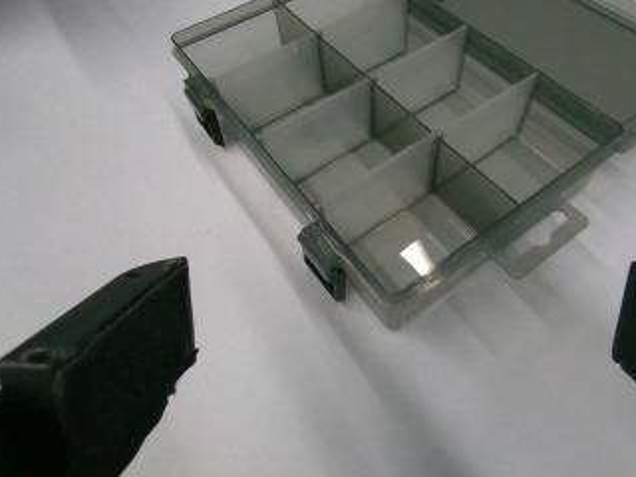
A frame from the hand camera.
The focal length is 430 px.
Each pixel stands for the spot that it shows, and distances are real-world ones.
Q: dist the point at (521, 239) to the point at (436, 320)?
A: The distance separating the point at (521, 239) and the point at (436, 320) is roughly 5.0 cm.
Q: Say which is nearer to the lens: the point at (336, 86) or the point at (487, 386).
A: Of the point at (336, 86) and the point at (487, 386), the one in front from the camera's view is the point at (487, 386).
Q: Of the two, the point at (454, 144) and the point at (477, 386), which is closest to the camera?
A: In this photo, of the point at (454, 144) and the point at (477, 386), the one closer to the camera is the point at (477, 386).
Q: Estimate how far from the lens the point at (521, 239) is.
A: From the lens, the point at (521, 239) is about 16.1 cm away.
